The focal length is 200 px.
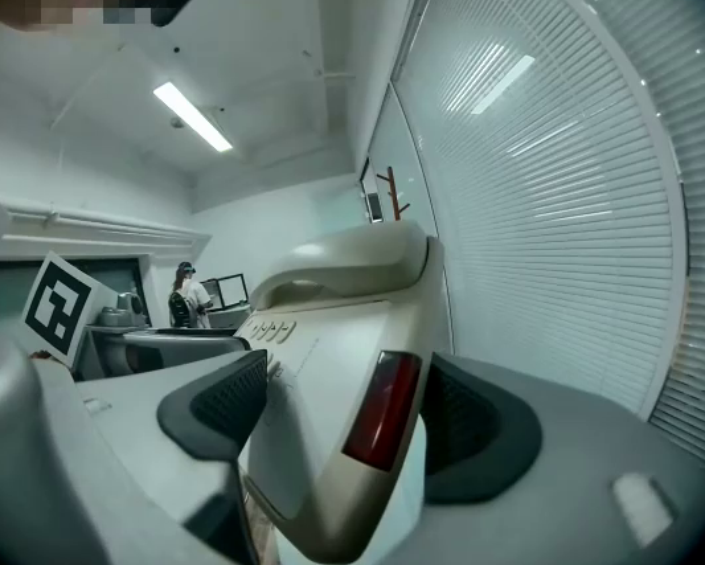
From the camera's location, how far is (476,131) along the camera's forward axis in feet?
2.002

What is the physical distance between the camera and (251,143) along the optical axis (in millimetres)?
2700

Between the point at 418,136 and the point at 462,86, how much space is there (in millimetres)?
490

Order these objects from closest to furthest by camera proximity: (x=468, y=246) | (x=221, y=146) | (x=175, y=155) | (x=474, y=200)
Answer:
(x=474, y=200) < (x=468, y=246) < (x=221, y=146) < (x=175, y=155)

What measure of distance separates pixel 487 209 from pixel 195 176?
4.539 meters

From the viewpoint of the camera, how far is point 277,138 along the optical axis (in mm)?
2789

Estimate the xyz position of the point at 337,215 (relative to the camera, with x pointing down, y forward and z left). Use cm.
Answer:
(-110.0, 311.9, 23.5)

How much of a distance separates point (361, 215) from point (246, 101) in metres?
2.374

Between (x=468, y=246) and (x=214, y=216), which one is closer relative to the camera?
(x=468, y=246)

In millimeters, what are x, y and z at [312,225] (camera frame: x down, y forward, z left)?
(-926, 3122, 650)

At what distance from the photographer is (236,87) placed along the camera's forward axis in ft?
4.782

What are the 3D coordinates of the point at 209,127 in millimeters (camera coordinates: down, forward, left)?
(-1599, 1435, 1513)

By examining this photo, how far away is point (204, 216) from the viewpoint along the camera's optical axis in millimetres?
3009

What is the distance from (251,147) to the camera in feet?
9.211

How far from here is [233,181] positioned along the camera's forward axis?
2938 mm

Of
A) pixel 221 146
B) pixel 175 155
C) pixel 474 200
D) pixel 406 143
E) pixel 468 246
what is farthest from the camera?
pixel 175 155

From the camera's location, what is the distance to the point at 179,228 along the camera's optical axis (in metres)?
2.285

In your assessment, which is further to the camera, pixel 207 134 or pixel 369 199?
pixel 369 199

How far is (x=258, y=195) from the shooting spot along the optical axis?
2999 mm

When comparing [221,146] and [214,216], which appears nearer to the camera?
[221,146]

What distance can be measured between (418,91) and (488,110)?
57.4 centimetres

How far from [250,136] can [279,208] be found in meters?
1.327

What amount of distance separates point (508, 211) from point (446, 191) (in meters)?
0.425
